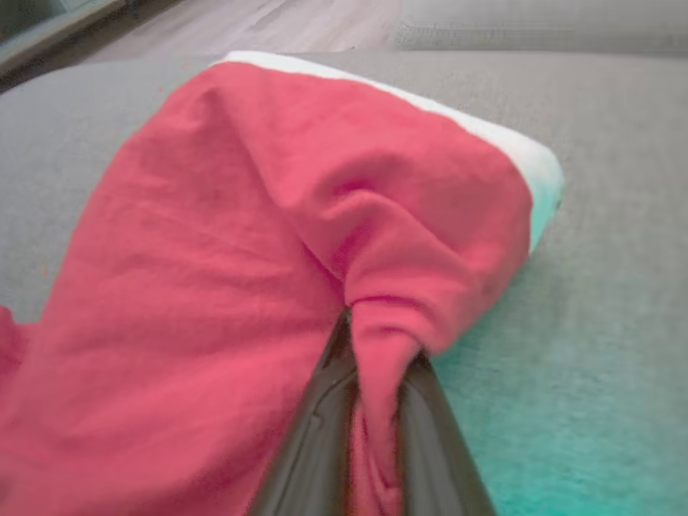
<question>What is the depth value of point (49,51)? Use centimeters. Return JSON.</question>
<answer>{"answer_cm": 173.8}</answer>
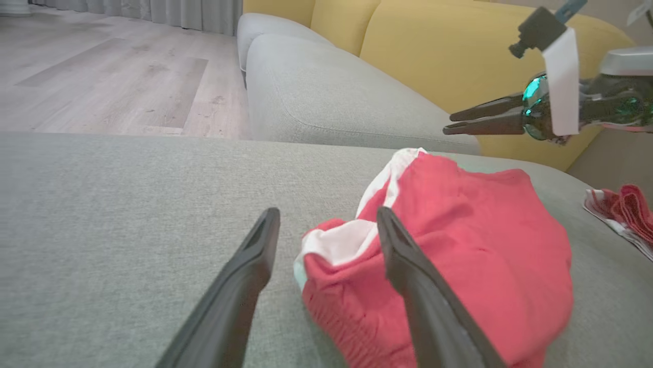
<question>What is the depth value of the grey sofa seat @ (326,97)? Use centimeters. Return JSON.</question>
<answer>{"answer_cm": 56.1}</answer>
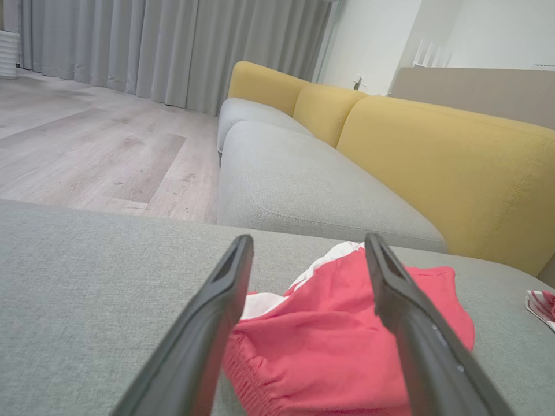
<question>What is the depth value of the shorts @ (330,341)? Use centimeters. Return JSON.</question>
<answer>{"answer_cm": 18.7}</answer>
